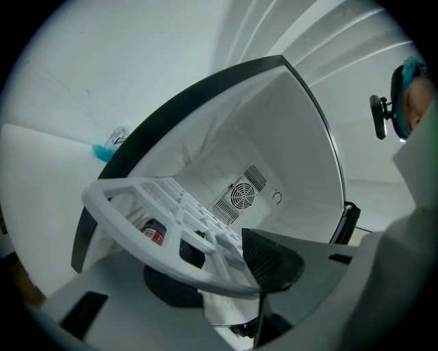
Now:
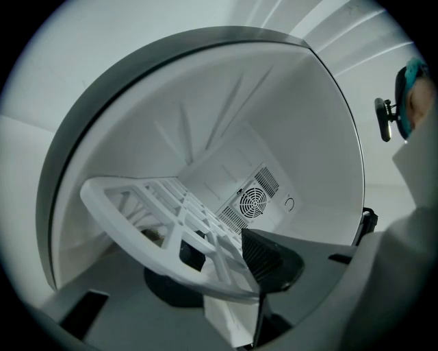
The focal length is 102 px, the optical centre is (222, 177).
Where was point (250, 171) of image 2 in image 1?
[239, 168]
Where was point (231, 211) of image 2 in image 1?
[224, 203]
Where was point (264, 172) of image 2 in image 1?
[252, 169]
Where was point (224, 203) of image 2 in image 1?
[218, 196]
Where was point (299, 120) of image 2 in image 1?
[279, 126]
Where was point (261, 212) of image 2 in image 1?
[250, 204]
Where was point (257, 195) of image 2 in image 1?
[246, 189]
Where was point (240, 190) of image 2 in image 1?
[231, 185]
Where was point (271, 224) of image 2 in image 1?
[260, 215]
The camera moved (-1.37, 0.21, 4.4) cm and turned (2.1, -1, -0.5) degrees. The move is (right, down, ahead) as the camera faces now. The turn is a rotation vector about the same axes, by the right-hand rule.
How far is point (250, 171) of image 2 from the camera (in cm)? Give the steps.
Same point in image 1: (239, 168)
Lens distortion: small
With the camera's turn undone = (239, 168) rotated by (-2.1, 1, 0.5) degrees = (241, 172)
Disparity in x = 241 − 250 = -9 px, too small to triangulate
Depth ≈ 24.6 cm
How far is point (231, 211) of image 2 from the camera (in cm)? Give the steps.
Same point in image 1: (224, 203)
Lens distortion: small
With the camera's turn undone = (224, 203) rotated by (-2.1, 1, 0.5) degrees = (226, 207)
Disparity in x = 226 − 231 = -5 px, too small to triangulate
Depth ≈ 24.4 cm
